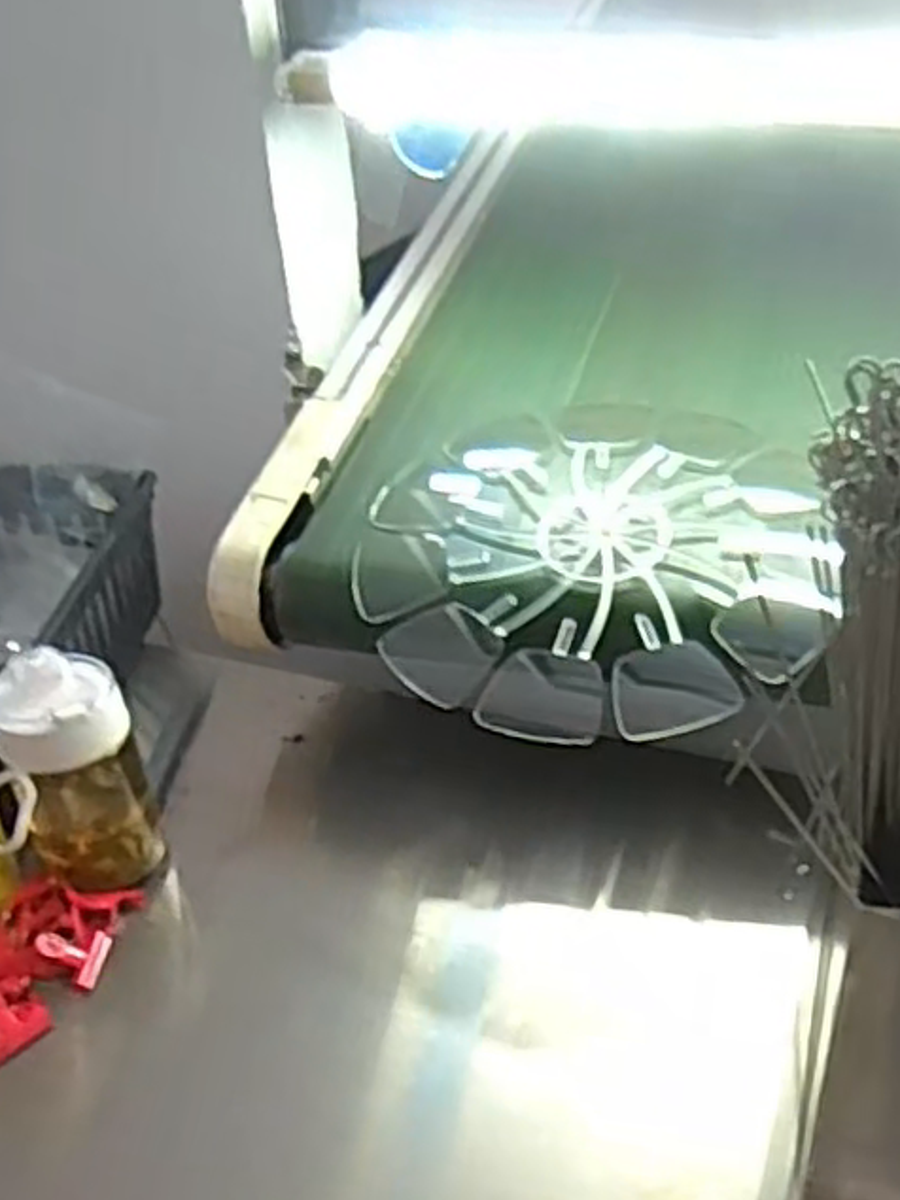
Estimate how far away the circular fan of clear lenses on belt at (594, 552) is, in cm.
75.7
